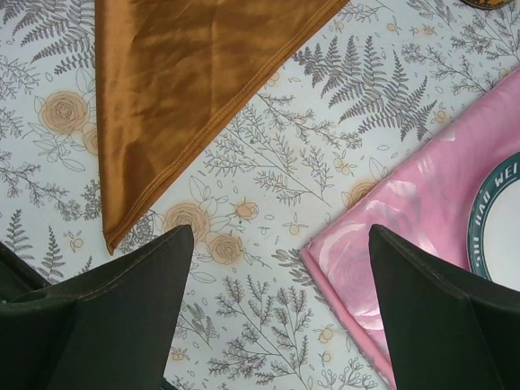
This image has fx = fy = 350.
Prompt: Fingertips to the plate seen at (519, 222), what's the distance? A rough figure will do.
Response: roughly 31 centimetres

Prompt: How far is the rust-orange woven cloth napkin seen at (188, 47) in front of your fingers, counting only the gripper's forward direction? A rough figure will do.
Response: Around 23 centimetres forward.

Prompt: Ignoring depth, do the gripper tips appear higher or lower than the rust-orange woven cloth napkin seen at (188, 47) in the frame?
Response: The gripper tips are lower in the frame.

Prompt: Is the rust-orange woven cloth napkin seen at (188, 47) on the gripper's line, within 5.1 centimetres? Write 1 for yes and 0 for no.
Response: 0

